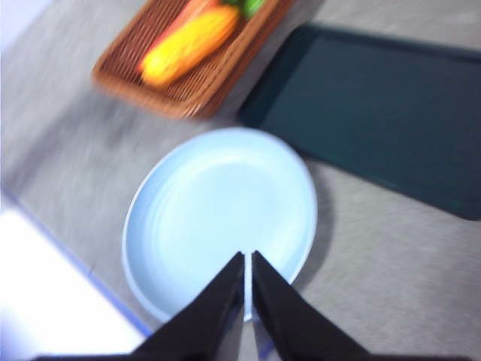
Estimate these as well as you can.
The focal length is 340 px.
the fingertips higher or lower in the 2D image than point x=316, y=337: higher
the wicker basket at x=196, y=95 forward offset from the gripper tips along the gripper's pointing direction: 25.9cm
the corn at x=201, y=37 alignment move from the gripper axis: left by 5.9cm / up by 8.4cm
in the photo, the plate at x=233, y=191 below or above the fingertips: above
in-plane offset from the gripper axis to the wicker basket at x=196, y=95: left by 5.3cm / up by 2.5cm
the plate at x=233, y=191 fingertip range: 24.3cm
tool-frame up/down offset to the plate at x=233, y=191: down by 7.2cm
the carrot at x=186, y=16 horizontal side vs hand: left
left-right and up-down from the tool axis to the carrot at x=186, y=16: left by 8.2cm / up by 11.0cm
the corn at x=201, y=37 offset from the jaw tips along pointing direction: 37.0cm
